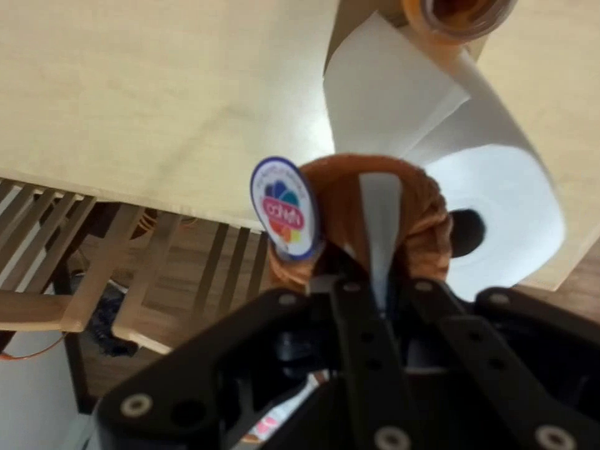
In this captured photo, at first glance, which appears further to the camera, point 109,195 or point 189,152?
point 109,195

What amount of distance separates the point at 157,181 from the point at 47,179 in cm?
17.2

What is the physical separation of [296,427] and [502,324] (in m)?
0.063

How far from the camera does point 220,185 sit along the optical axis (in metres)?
0.659

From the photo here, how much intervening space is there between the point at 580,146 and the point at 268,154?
39.0cm

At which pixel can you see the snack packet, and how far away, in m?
(337, 196), 0.152 m

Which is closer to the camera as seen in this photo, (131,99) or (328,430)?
(328,430)

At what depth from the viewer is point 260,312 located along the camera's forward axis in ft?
0.377

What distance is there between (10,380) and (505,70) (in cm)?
232.7

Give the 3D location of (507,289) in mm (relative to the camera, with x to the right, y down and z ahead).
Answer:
(55, 17, 125)

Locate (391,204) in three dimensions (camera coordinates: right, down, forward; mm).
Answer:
(29, -7, 148)

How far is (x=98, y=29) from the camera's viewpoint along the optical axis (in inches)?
21.04

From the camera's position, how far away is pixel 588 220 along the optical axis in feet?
2.119

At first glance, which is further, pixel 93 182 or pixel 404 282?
pixel 93 182

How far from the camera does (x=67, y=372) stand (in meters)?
2.623

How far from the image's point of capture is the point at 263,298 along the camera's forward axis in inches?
4.76

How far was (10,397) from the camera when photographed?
204.4cm

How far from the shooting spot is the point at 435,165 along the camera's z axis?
0.940 ft
